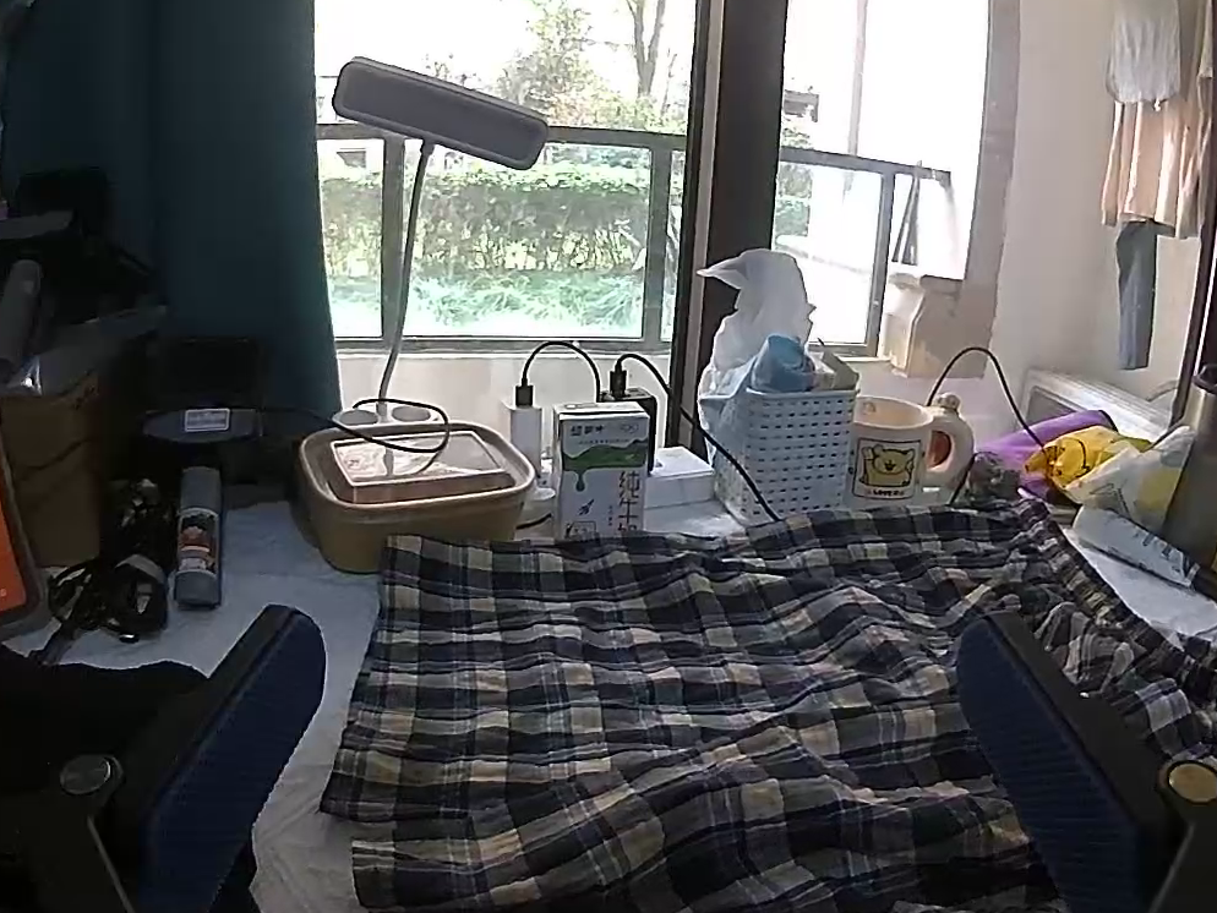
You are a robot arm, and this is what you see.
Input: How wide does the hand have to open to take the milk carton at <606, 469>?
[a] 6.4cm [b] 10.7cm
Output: [a]
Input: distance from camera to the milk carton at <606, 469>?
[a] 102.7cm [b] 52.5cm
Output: [b]
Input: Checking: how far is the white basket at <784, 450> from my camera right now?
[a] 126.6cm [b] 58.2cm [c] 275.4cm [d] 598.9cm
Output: [b]
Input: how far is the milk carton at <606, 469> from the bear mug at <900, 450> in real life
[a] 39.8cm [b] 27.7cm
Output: [b]
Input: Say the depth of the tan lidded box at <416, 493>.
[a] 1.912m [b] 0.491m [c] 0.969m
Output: [b]
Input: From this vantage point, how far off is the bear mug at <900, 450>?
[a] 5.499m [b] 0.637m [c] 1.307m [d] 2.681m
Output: [b]
